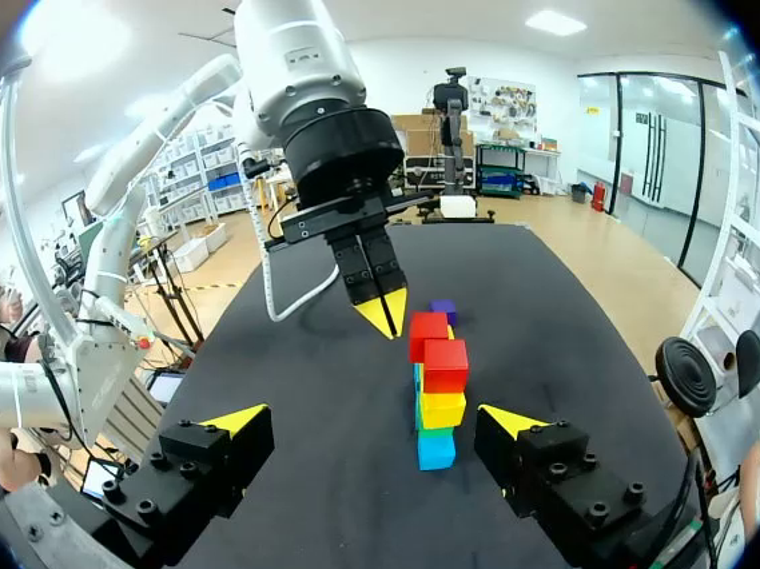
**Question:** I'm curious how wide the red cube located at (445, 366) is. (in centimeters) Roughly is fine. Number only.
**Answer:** 3

